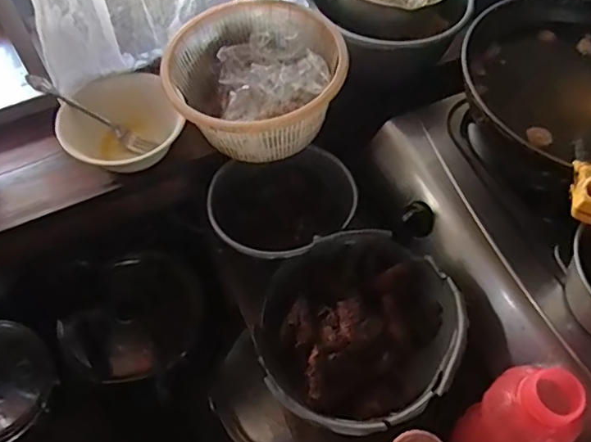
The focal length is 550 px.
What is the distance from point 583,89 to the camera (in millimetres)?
684

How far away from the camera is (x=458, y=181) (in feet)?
2.408

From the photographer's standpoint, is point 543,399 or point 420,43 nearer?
point 543,399

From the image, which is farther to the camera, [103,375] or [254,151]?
[103,375]

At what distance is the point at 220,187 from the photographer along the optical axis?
737 mm

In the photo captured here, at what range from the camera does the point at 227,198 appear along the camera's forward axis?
0.739 m

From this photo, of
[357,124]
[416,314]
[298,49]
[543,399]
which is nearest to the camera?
[543,399]

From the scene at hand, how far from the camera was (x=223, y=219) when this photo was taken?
73.9cm

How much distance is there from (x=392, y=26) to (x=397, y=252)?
11.97 inches

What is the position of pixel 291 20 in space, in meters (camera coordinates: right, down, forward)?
(-0.005, -0.269, 0.732)

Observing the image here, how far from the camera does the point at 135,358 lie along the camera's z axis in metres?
1.179

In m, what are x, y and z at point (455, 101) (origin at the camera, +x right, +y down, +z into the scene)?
(0.223, -0.167, 0.762)

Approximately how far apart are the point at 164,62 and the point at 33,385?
0.835 m

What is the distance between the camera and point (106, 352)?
118.2cm

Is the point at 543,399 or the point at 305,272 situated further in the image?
the point at 305,272

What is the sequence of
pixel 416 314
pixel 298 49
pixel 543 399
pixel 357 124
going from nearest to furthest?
pixel 543 399, pixel 416 314, pixel 298 49, pixel 357 124

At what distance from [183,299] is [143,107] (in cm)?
56.1

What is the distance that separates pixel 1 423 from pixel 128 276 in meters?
0.397

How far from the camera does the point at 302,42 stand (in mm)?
730

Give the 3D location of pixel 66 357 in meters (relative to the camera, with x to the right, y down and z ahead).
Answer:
(-0.484, 0.289, 1.189)

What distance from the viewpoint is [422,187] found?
716 mm

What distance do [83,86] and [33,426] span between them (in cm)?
78.7

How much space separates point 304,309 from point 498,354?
0.232 m
